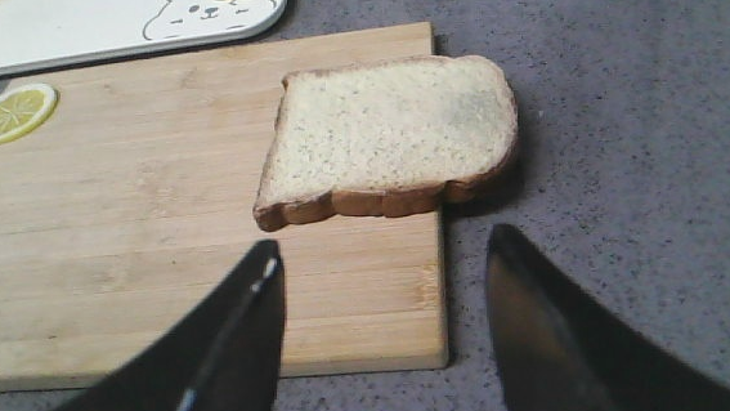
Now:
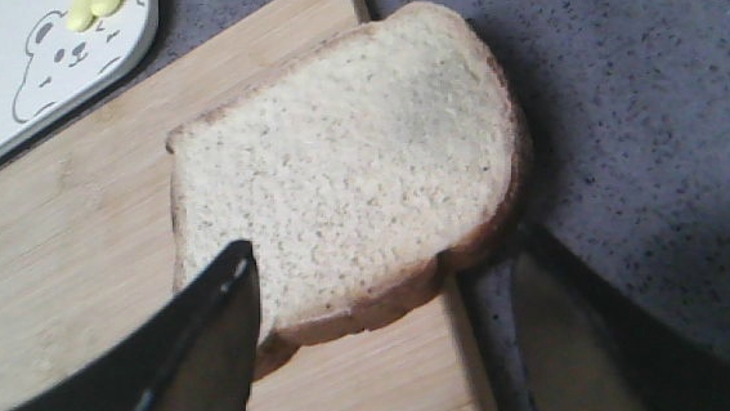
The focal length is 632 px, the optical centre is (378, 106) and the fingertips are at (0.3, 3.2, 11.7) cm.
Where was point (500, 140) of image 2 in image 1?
[503, 138]
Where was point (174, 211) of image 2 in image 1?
[279, 116]
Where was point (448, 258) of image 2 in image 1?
[451, 188]
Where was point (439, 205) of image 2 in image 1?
[456, 159]
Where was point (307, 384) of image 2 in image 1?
[334, 234]
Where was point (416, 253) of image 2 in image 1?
[434, 177]
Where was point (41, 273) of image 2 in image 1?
[151, 130]
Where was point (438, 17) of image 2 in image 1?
[488, 68]
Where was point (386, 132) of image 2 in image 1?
[436, 115]
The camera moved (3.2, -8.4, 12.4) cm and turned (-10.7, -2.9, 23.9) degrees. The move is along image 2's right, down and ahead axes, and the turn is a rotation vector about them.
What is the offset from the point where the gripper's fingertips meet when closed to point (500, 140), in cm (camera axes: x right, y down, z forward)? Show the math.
Match in image 1: (503, 138)
Lens distortion: small
Without the rotation = (503, 138) rotated by (10.7, 2.9, -23.9) degrees = (516, -39)
Shift in y = -39 - 140 = -179 px
Pixels from centre = -39 - 106 = -145 px
Depth = (focal length * move down - pixels from centre * move ahead) / shift = (632 * (-8.4) - (-145) * 12.4) / (-179) = (-5308.8 - (-1798)) / (-179) = -3510.8 / (-179) = 19.6 cm
Right of the camera = (x - centre x) * depth / focal length = (500 - 378) * 19.6 / 632 = 3.8 cm
Down from the camera = (y - centre y) * depth / focal length = (140 - 106) * 19.6 / 632 = 1.1 cm
From the fingertips = (right, down, depth) - fingertips = (3.8, 1.1, 19.6) - (0.3, 3.2, 11.7) = (3.5, -2.1, 7.9) cm
Would the fingertips close on that exact spot? no
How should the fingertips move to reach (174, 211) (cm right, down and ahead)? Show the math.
Match in image 1: (279, 116)
Lens distortion: small
Without the rotation = (279, 116) rotated by (10.7, 2.9, -23.9) degrees = (298, 34)
Shift in y = 34 - 211 = -177 px
Pixels from centre = 34 - 106 = -72 px
Depth = (focal length * move down - pixels from centre * move ahead) / shift = (632 * (-8.4) - (-72) * 12.4) / (-177) = (-5308.8 - (-892.8)) / (-177) = -4416 / (-177) = 24.9 cm
Right of the camera = (x - centre x) * depth / focal length = (174 - 378) * 24.9 / 632 = -8.0 cm
Down from the camera = (y - centre y) * depth / focal length = (211 - 106) * 24.9 / 632 = 4.1 cm
From the fingertips = (right, down, depth) - fingertips = (-8.0, 4.1, 24.9) - (0.3, 3.2, 11.7) = (-8.3, 0.9, 13.2) cm
Would the fingertips close on that exact spot? no
